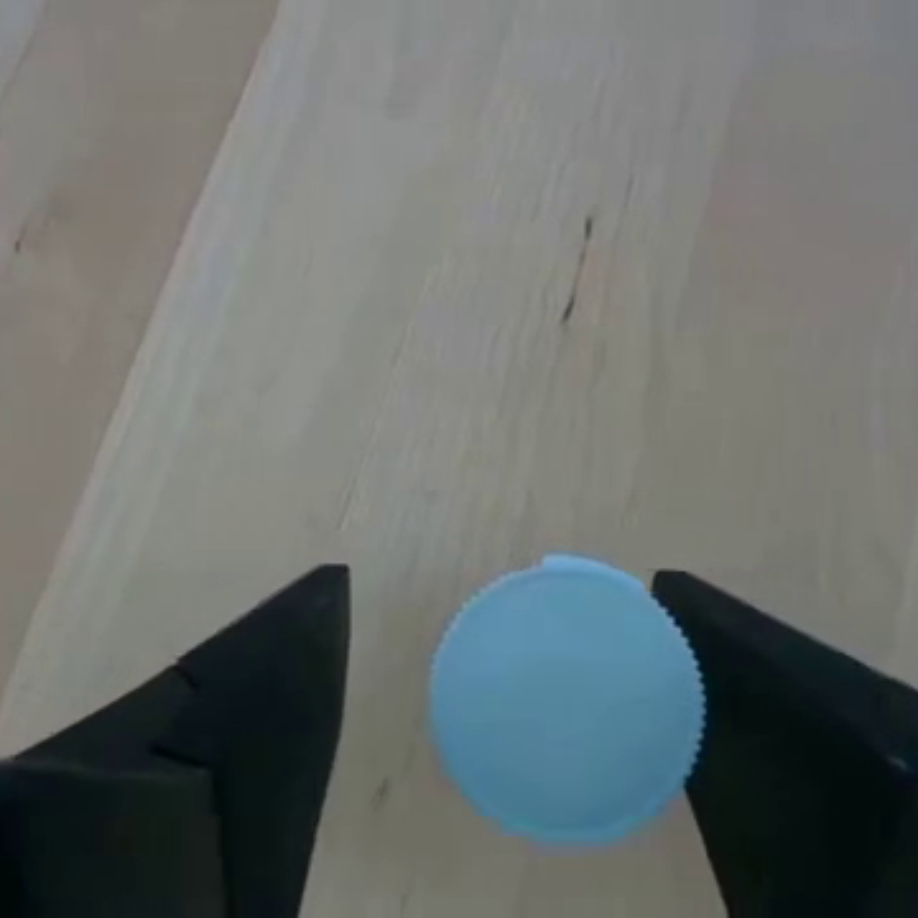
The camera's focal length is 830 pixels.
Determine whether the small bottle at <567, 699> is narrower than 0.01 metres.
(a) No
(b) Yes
(a) No
